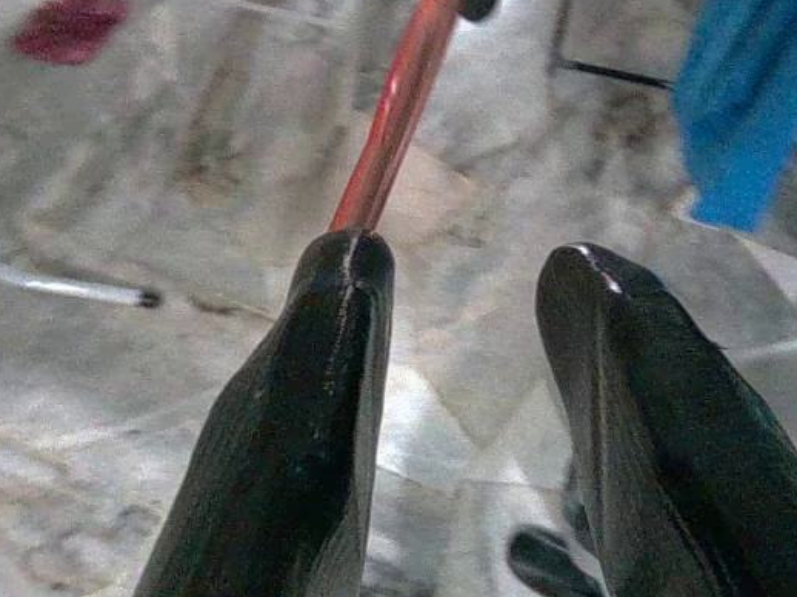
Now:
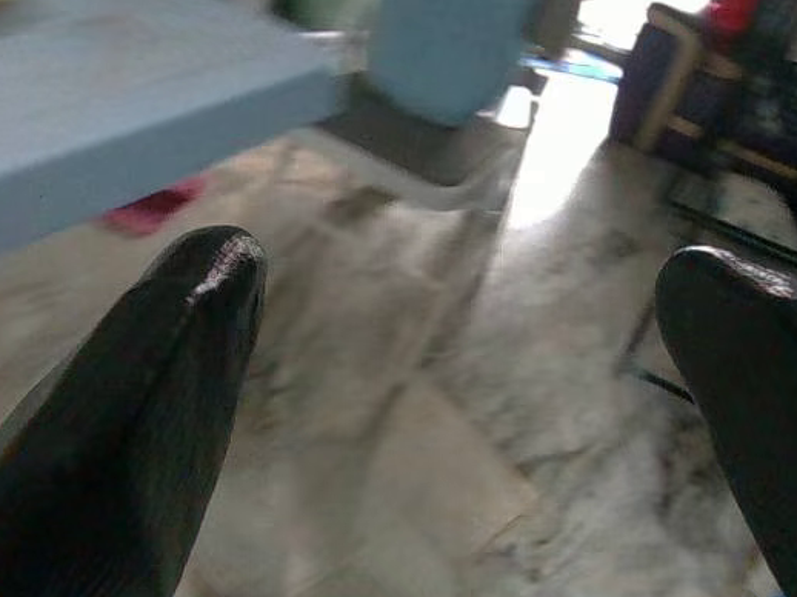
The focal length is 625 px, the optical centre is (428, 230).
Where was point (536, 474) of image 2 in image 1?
[475, 169]
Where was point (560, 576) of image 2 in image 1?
[500, 238]
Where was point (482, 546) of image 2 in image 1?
[431, 231]
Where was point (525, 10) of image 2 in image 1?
out of view
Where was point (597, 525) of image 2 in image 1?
[534, 196]
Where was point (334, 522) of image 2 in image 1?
[300, 239]
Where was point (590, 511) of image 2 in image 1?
[527, 187]
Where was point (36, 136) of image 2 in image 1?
out of view
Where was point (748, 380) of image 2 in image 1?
on the gripper
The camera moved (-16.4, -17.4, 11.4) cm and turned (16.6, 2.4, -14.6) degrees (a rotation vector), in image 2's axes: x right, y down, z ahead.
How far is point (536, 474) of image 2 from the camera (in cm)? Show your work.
Match in image 1: (475, 169)
Lens distortion: small
With the camera's turn undone = (475, 169) rotated by (-16.6, -2.4, 14.6) degrees = (440, 361)
Shift in y = 361 - 474 = -113 px
Pixels from centre = 361 - 230 = 131 px
Depth = (focal length × move down - pixels from centre × move ahead) / shift = (625 × (-17.4) - 131 × 11.4) / (-113) = (-10875 - 1493.4) / (-113) = -12368.4 / (-113) = 109.5 cm
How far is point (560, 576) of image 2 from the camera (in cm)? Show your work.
Match in image 1: (500, 238)
Lens distortion: small
With the camera's turn undone = (500, 238) rotated by (-16.6, -2.4, 14.6) degrees = (448, 438)
Shift in y = 438 - 576 = -138 px
Pixels from centre = 438 - 230 = 208 px
Depth = (focal length × move down - pixels from centre × move ahead) / shift = (625 × (-17.4) - 208 × 11.4) / (-138) = (-10875 - 2371.2) / (-138) = -13246.2 / (-138) = 96.0 cm
